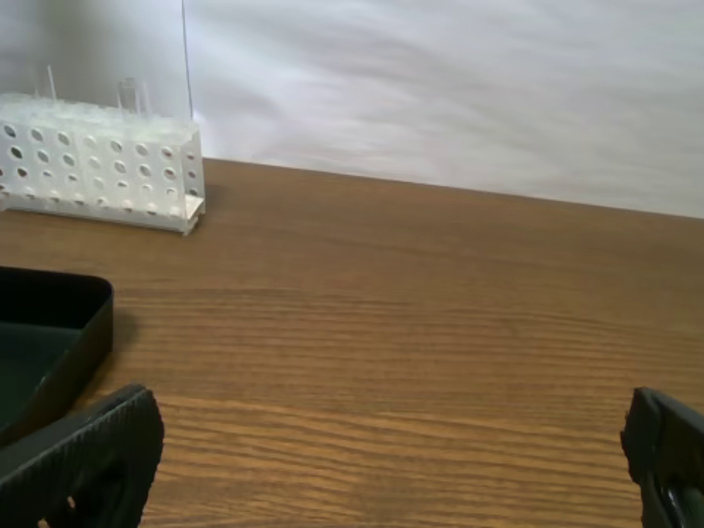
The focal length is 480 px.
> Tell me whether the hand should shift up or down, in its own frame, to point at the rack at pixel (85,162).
down
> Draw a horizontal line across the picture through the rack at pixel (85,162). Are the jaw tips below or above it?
below
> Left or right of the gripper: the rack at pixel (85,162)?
left
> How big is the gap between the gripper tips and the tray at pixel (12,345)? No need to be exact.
33 centimetres
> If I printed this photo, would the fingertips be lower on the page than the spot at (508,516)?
no
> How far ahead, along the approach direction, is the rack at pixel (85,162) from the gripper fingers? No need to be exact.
33 centimetres
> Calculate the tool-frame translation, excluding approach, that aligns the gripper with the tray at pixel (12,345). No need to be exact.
left: 25 centimetres, then down: 12 centimetres
